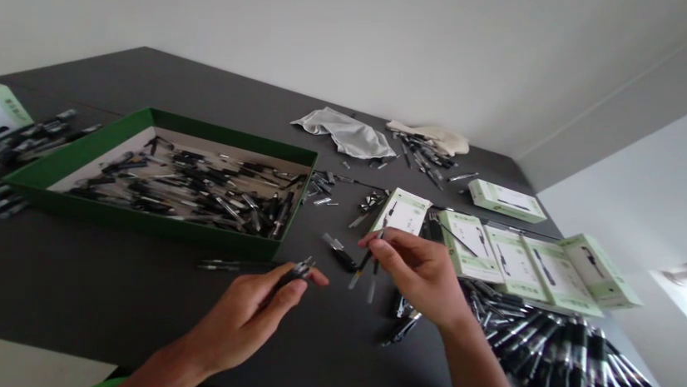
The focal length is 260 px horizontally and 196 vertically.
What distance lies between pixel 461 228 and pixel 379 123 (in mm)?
465

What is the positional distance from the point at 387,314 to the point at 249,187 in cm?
31.4

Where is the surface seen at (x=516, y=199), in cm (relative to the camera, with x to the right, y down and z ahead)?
(38.3, 1.8, 59.5)

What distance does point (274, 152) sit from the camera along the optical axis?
42.3 cm

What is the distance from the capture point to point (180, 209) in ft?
1.149

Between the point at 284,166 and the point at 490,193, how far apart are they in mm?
447

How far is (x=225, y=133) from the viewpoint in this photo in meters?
0.410

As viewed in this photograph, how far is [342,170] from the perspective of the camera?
536 mm

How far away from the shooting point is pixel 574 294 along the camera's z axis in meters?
0.438

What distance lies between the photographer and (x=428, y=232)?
0.487 metres

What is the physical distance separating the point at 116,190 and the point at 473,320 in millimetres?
480

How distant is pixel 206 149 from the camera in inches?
18.12

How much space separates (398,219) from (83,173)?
0.473m

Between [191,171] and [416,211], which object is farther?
[416,211]

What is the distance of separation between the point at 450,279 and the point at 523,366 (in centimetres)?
22.7

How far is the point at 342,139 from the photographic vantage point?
0.616 m

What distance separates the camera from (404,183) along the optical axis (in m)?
0.568

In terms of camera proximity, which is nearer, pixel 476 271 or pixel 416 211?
pixel 476 271

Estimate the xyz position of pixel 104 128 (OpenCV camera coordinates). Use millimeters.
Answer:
(-339, -121, 341)

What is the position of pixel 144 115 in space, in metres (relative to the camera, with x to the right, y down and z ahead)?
(-0.322, -0.167, 0.391)

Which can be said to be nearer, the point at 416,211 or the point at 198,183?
the point at 198,183
